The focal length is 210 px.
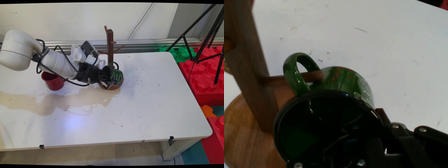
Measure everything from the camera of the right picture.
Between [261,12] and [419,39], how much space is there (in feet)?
1.14

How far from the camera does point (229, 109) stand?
12.81 inches

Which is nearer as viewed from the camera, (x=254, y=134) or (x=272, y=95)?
(x=272, y=95)

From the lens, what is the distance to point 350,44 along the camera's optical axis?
43.7cm

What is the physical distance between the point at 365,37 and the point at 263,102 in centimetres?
28.6

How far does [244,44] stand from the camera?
0.517 ft

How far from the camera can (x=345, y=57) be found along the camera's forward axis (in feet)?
1.37

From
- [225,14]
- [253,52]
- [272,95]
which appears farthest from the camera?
[272,95]

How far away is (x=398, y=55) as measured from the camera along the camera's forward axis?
0.43m

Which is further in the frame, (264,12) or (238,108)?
(264,12)

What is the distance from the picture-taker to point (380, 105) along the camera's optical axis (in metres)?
0.37

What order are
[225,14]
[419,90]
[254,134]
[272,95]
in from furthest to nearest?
[419,90] > [254,134] > [272,95] > [225,14]

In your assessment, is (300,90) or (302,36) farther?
(302,36)

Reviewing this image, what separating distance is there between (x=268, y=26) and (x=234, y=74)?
28.7 cm

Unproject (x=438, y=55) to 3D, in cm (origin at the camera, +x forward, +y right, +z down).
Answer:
(43.9, 21.0, -5.9)

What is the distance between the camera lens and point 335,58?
414mm

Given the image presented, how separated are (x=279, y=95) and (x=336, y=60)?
12.9 cm

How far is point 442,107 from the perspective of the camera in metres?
0.37

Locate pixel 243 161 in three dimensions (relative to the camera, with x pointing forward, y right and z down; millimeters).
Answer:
(288, -125, 104)

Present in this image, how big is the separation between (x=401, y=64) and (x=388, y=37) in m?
0.07

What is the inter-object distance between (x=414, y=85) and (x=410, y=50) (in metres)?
0.09

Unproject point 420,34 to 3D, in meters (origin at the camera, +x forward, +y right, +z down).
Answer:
(0.469, 0.185, -0.108)

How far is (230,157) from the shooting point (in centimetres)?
28.8
